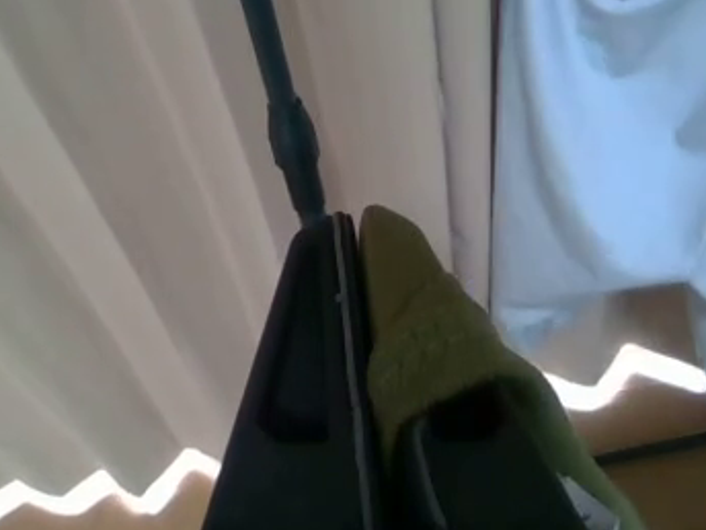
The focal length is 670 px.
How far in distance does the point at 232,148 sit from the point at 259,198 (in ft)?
0.235

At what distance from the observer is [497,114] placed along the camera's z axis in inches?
27.14

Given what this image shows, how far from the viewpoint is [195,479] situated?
1.216 metres

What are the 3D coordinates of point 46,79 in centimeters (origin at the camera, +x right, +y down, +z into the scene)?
(-28.0, -16.9, 58.9)

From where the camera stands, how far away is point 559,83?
25.40 inches

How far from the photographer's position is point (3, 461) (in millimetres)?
1113

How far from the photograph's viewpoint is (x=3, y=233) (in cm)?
74.8

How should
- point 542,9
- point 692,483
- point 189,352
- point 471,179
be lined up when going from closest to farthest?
point 542,9
point 471,179
point 189,352
point 692,483

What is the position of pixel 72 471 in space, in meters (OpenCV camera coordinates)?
(-0.505, 0.370, 1.158)

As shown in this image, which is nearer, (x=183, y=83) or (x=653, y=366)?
(x=183, y=83)

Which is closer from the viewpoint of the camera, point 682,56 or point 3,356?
point 682,56

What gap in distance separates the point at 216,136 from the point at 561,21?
0.339 m

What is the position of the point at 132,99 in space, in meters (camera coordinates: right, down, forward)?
(-0.219, -0.162, 0.644)

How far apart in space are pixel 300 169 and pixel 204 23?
184 millimetres

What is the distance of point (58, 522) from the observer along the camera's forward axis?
1204mm

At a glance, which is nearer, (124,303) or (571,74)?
(571,74)

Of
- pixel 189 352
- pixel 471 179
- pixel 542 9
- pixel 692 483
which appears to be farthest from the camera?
pixel 692 483

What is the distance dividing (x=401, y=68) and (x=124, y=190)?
31.3 cm

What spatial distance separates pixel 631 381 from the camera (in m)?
1.191

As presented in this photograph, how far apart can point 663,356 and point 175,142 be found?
901 mm

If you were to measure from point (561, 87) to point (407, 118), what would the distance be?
151 mm

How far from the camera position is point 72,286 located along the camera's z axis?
0.842m

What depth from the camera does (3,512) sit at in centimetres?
123.1
